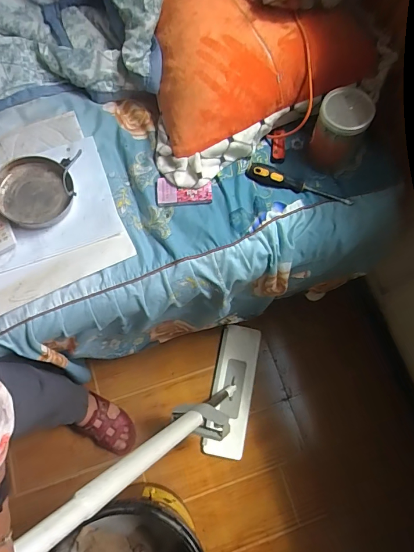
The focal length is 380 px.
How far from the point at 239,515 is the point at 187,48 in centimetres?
110.9

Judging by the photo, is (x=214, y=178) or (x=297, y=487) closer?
(x=214, y=178)

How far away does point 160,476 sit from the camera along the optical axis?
3.392 ft

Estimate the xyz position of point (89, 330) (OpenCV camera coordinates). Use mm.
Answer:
(-223, 104, 726)

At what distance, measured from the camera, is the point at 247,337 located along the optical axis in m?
1.136

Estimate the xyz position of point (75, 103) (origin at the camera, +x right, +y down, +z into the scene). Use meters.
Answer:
(-0.271, -0.356, 0.789)

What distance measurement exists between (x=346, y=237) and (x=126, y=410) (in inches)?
30.30

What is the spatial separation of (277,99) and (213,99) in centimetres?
11.5

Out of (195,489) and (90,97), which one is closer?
(90,97)

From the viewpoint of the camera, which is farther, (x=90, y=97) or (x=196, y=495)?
(x=196, y=495)

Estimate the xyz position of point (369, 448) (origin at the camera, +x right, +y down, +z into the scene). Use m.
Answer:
(0.441, 0.468, 1.041)

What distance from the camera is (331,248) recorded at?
71.9 centimetres

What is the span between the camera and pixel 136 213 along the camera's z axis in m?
0.725

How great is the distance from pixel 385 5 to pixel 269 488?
1123 millimetres

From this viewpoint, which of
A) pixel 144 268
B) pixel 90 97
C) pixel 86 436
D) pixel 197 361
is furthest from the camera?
pixel 197 361

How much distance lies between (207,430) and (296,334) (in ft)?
1.323

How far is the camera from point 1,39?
799 millimetres

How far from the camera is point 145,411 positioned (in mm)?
1097

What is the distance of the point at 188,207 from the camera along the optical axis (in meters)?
0.716

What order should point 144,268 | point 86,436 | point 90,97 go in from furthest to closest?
point 86,436
point 90,97
point 144,268

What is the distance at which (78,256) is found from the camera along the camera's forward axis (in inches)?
26.73

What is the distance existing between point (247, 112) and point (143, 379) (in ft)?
2.545

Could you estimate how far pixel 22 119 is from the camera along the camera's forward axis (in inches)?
30.59
